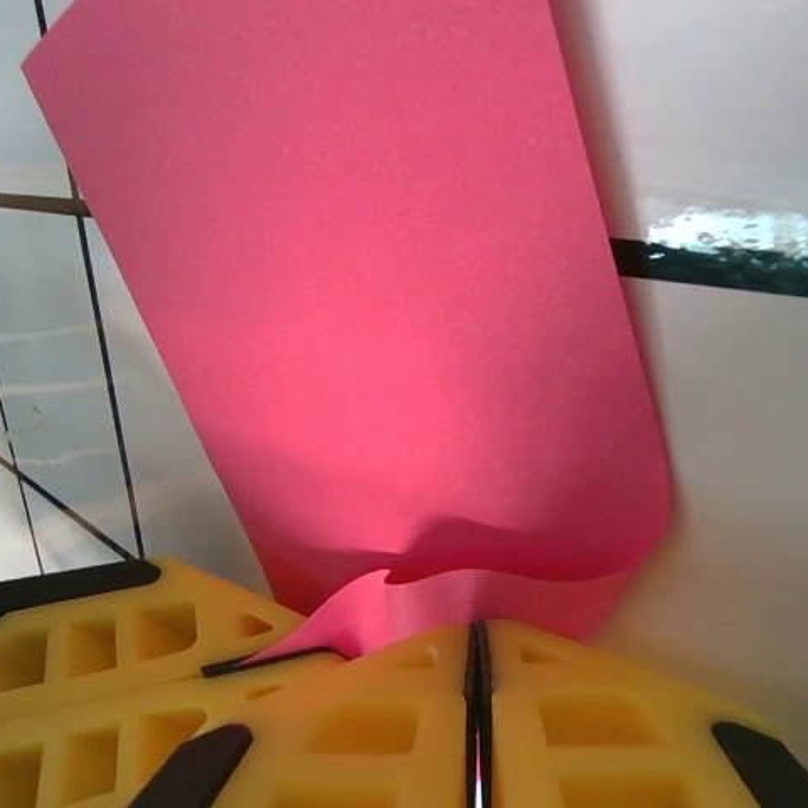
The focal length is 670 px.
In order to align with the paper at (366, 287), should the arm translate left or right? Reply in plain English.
Aligning the TCP with the paper at (366, 287) requires a shift to the left.
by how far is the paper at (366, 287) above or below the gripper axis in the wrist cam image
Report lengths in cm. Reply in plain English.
In the eye-in-hand camera, the up/down gap between the gripper's aim and the paper at (366, 287) is 5 cm up.
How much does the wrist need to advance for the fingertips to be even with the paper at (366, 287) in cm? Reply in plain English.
For the fingertips to be even with the paper at (366, 287), the arm must advance 3 cm.
